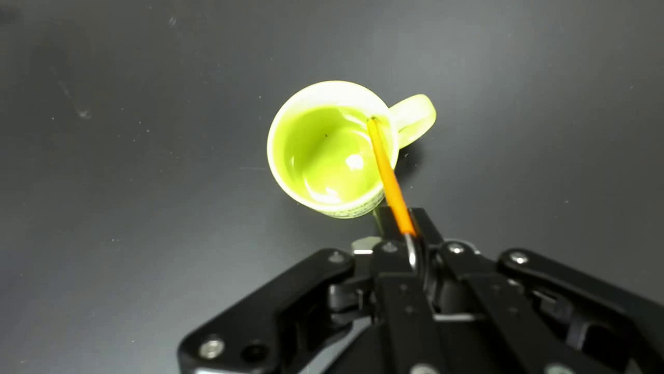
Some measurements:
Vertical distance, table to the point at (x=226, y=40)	0 millimeters
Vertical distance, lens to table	338 millimeters
